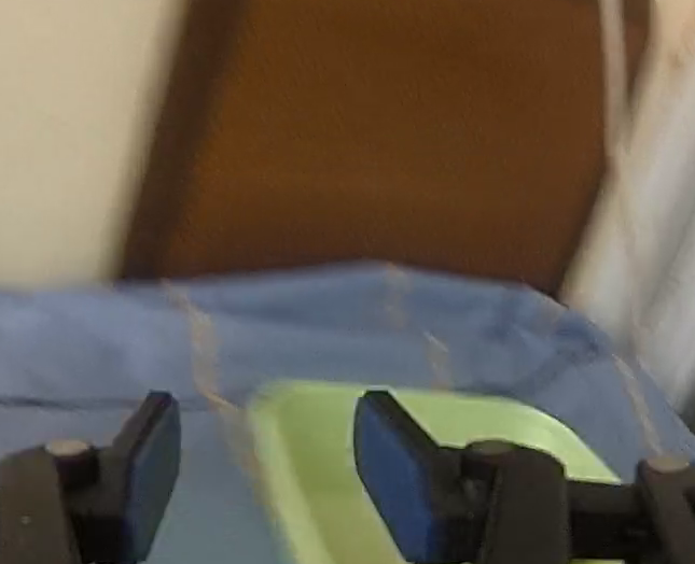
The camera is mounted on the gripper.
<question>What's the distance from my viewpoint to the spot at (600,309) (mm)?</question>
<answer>693 mm</answer>
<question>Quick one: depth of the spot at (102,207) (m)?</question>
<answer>0.46 m</answer>
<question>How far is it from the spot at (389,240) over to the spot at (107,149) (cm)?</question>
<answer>20 cm</answer>
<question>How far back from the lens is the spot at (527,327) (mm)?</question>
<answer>610 mm</answer>
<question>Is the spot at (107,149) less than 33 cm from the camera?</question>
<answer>no</answer>
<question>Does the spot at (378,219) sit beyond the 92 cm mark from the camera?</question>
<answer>no</answer>
